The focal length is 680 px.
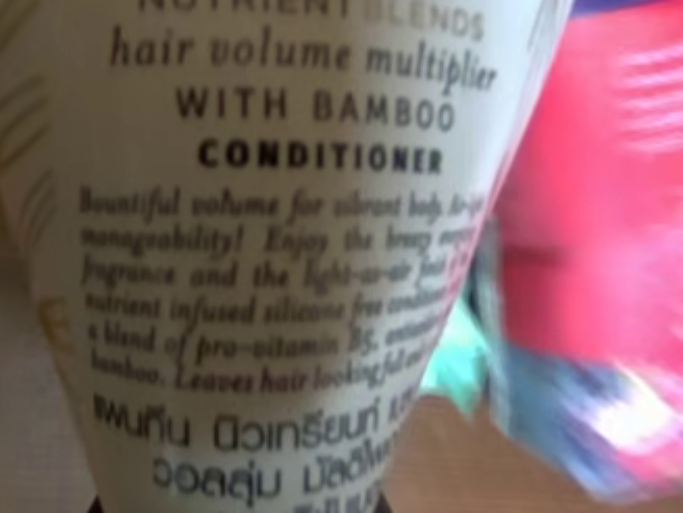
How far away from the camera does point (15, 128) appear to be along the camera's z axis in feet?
0.18

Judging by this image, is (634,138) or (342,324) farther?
(634,138)

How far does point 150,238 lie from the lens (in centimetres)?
5.2

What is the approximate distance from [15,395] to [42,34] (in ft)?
0.55

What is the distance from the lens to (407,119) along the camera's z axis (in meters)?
0.06

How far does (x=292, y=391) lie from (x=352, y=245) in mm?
13

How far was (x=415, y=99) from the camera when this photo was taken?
5.5cm

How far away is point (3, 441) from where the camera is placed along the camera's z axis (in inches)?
7.65

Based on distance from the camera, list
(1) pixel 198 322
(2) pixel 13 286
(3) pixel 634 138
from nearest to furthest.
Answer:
(1) pixel 198 322
(3) pixel 634 138
(2) pixel 13 286

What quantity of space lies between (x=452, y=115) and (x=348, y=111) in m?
0.01

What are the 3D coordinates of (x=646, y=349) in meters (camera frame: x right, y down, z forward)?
(0.063, 0.019, 0.156)

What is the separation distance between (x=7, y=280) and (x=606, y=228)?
14.8cm

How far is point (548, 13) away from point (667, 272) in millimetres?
102

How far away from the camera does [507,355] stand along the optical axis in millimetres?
169

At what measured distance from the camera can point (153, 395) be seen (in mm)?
56

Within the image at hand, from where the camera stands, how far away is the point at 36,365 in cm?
18.7

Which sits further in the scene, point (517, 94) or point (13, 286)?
point (13, 286)

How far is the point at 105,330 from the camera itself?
0.184ft

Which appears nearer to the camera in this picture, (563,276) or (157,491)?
(157,491)

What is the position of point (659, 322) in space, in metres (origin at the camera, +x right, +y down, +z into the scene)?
(0.065, 0.013, 0.155)

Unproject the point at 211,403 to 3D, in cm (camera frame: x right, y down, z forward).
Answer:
(-1.1, 1.2, 5.6)

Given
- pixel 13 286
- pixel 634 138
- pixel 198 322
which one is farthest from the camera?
pixel 13 286

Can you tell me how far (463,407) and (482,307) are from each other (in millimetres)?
68
